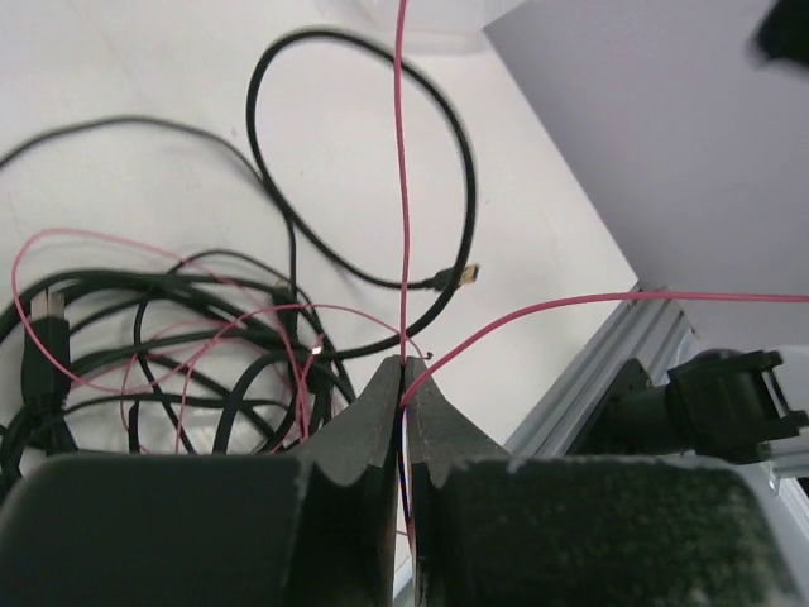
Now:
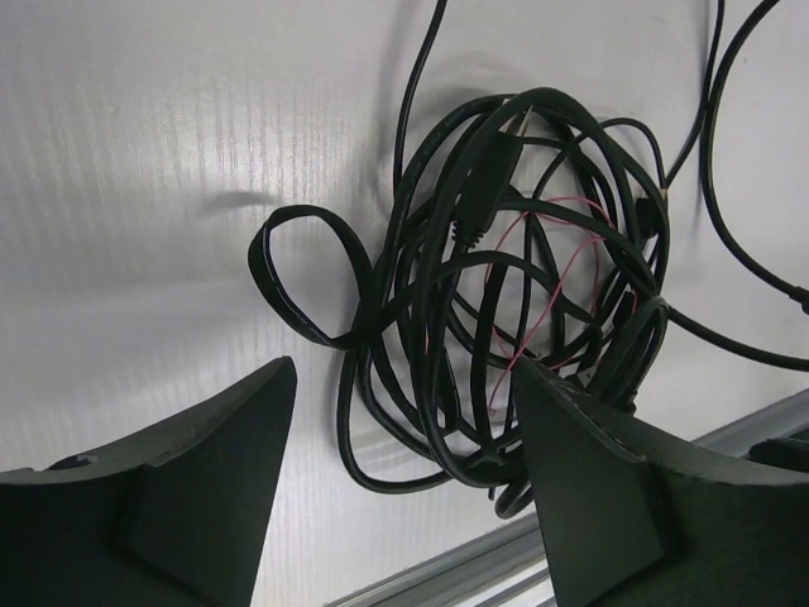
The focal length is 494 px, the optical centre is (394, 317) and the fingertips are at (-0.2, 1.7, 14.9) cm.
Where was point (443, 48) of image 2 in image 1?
out of view
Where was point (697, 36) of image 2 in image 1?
[245, 177]
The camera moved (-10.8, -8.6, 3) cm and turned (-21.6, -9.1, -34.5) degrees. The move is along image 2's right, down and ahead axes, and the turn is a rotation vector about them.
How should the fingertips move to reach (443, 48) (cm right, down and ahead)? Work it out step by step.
Same point in image 1: out of view, so can't triangulate
Depth ≈ 18.3 cm
Right of the camera ≈ 1.9 cm
Down from the camera ≈ -10.1 cm
From the fingertips = (right, down, depth) - fingertips = (1.9, -10.1, 18.3) - (-0.2, 1.7, 14.9) = (2.1, -11.8, 3.4) cm
Between the fingers? no
